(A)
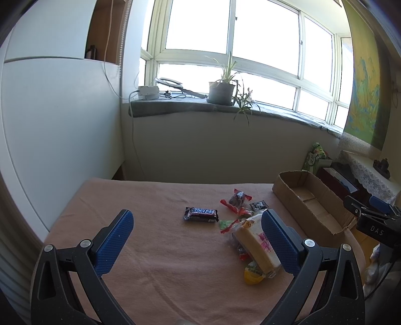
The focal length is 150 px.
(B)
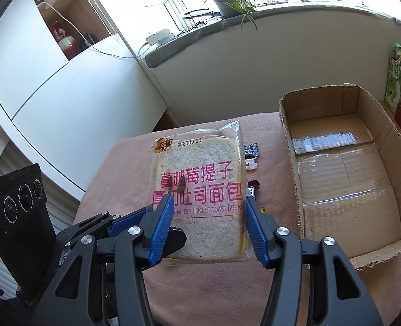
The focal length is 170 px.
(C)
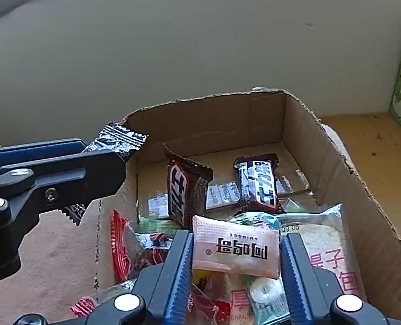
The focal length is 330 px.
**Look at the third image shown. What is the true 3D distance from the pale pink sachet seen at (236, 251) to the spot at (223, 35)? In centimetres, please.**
62.3 centimeters

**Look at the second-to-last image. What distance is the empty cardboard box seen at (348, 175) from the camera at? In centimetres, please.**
16.1 centimeters

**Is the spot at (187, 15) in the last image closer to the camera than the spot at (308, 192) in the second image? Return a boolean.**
false

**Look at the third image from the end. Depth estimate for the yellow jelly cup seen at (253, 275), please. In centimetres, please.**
20.3 centimeters

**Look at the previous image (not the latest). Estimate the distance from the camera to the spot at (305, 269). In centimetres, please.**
12.5 centimeters

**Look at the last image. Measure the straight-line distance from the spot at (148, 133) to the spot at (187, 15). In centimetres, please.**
42.0 centimeters

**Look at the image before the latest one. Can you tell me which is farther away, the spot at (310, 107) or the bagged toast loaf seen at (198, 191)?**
the spot at (310, 107)

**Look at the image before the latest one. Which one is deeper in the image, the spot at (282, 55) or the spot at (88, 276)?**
the spot at (282, 55)

